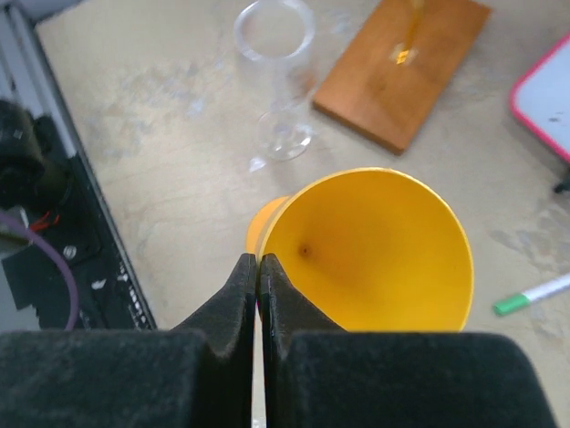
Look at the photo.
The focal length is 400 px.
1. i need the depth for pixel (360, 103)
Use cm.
Pixel (360, 103) appears at a camera distance of 45.6 centimeters.
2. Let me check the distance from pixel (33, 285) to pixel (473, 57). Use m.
The real-world distance between pixel (33, 285) and pixel (473, 57) is approximately 0.580 meters.
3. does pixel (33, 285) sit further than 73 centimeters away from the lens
No.
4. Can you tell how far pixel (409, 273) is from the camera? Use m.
Measured from the camera, pixel (409, 273) is 0.177 meters away.
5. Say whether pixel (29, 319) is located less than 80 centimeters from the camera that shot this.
Yes.
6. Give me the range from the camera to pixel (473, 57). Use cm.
The range from the camera to pixel (473, 57) is 48.7 centimeters.
